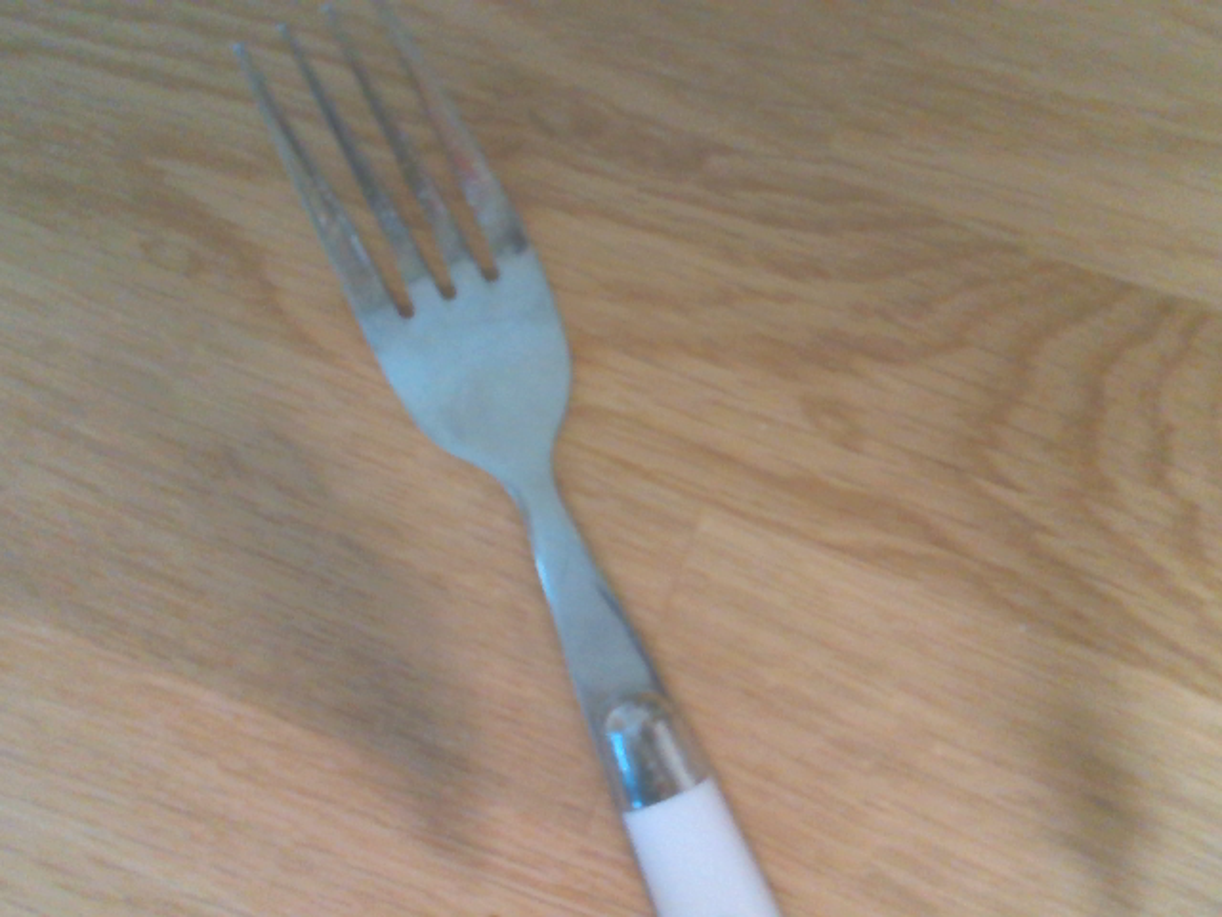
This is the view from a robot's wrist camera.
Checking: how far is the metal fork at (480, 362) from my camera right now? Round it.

about 16 cm

